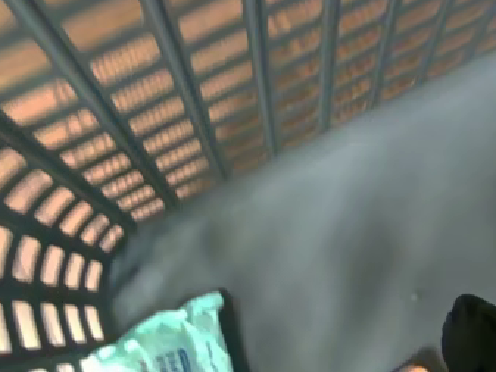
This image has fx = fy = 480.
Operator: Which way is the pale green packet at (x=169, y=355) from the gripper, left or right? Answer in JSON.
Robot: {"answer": "left"}
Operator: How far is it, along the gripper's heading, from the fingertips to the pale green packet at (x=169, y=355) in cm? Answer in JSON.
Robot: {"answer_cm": 11.3}
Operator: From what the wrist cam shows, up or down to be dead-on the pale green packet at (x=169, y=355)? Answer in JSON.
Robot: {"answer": "down"}
